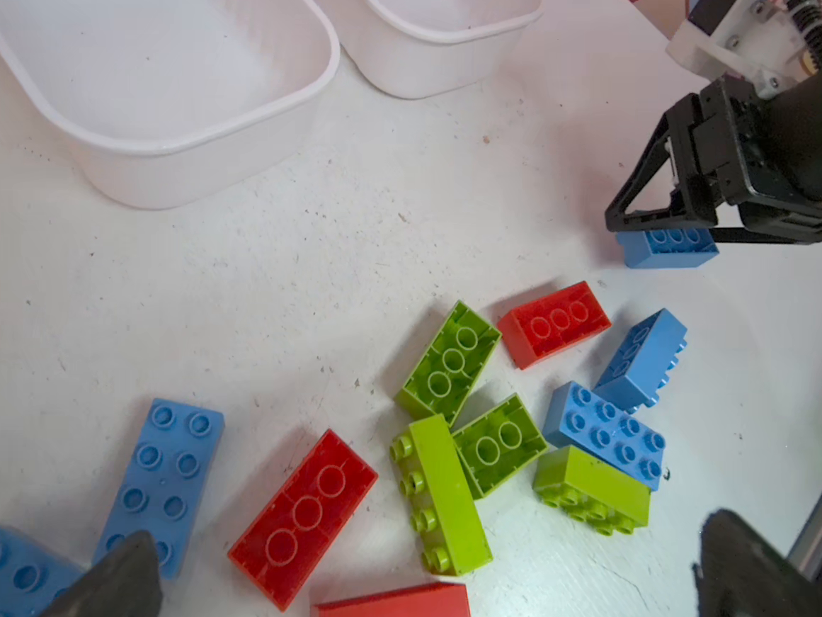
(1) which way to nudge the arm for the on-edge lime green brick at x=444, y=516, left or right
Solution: right
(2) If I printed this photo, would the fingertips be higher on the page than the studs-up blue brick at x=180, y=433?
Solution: no
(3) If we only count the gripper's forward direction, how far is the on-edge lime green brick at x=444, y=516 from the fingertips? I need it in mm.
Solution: 88
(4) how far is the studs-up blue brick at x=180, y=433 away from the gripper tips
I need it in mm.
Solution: 150
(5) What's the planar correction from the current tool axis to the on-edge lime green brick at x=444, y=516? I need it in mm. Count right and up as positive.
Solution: 27, -95
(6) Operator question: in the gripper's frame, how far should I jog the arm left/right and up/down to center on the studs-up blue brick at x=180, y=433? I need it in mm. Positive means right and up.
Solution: -91, -61
